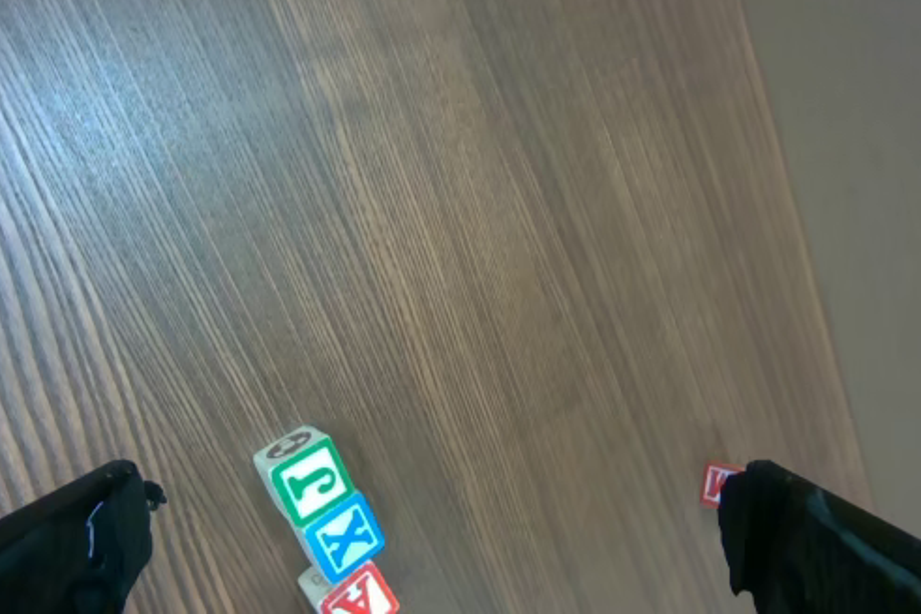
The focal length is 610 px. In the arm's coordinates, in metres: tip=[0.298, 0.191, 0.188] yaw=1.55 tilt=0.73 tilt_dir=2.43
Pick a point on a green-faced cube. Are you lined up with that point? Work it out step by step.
Green-faced cube: pixel (301, 466)
Where the gripper would land if lowered straight down: (216, 383)
Gap right in the image ≈ 0.031 m
Gap up in the image ≈ -0.033 m
Image right, in the arm's axes = (cos(yaw), sin(yaw)) = (cos(1.55), sin(1.55)) = (0.021, 1.000)
Image up, in the arm's axes = (-sin(yaw), cos(yaw)) = (-1.000, 0.021)
Move = gap right × image right + gap up × image up = 0.031 × (0.021, 1.000) + (-0.033) × (-1.000, 0.021) = (0.034, 0.030) m
Target = tip + move = (0.298, 0.191) + (0.034, 0.030) = (0.332, 0.221) m
Length of the move = √(0.034² + 0.030²) = 0.045 m
Lined up (within 0.02 m)? 0.045 ≥ 0.02, so no
